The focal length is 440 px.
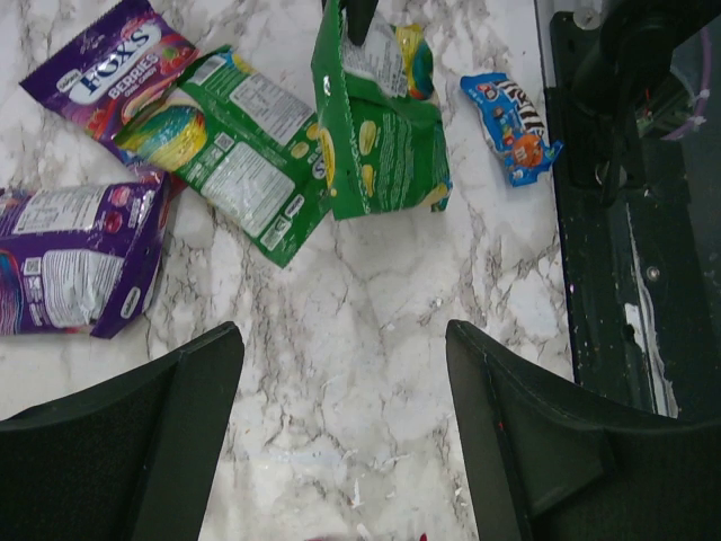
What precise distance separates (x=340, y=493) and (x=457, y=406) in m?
0.23

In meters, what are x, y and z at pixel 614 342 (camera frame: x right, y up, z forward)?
(0.211, -0.055, 0.371)

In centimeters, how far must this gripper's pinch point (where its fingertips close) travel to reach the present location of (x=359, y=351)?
21.0

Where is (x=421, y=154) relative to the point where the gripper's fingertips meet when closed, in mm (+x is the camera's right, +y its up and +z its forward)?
(44, 96, 134)

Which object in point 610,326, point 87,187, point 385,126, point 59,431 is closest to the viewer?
point 59,431

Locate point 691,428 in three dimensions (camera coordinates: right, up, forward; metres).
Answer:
(0.031, -0.014, 0.041)

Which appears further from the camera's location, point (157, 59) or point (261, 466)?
point (157, 59)

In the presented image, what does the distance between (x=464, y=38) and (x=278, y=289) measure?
31.7 cm

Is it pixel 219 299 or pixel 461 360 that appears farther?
pixel 219 299

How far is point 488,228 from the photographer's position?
0.39 metres

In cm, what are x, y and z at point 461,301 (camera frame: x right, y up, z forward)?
(8.1, -2.1, 37.2)

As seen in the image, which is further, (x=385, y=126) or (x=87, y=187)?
(x=87, y=187)

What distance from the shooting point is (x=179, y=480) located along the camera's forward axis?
0.321 feet

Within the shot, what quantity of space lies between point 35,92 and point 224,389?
39.8 cm

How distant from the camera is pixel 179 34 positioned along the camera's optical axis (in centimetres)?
40.2

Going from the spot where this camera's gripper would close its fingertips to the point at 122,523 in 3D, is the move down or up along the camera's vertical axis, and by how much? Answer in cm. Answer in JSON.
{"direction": "down", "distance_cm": 2.4}

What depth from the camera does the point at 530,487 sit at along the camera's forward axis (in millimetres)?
78

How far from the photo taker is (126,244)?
33.3cm

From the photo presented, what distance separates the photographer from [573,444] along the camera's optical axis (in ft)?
0.20

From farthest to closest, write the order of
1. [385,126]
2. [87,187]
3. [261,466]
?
[87,187], [261,466], [385,126]

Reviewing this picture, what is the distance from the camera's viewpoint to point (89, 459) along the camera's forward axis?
66mm

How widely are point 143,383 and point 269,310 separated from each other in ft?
0.89

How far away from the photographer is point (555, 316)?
0.37m

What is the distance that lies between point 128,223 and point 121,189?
0.097 ft

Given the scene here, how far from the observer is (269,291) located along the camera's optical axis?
364 mm

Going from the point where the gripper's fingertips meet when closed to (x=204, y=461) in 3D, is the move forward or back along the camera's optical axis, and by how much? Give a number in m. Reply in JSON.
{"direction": "back", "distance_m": 0.036}

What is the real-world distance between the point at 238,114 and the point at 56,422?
13.38 inches
